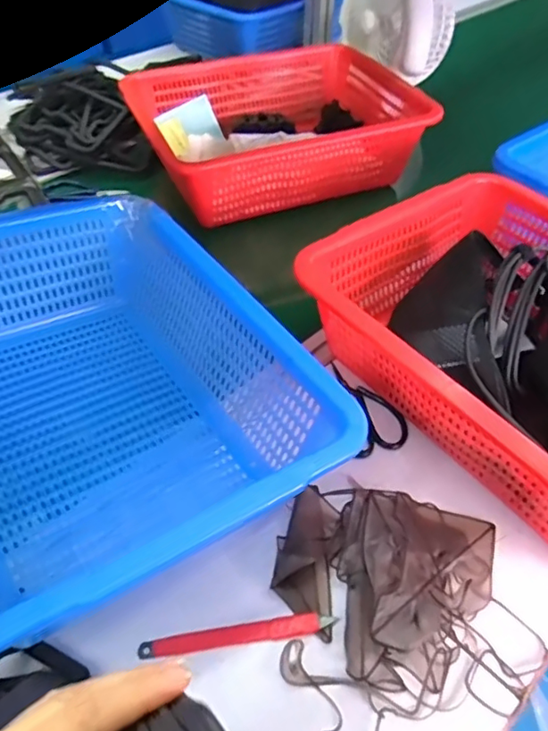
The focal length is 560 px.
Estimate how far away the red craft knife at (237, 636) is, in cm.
41.2
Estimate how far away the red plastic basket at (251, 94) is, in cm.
84.1
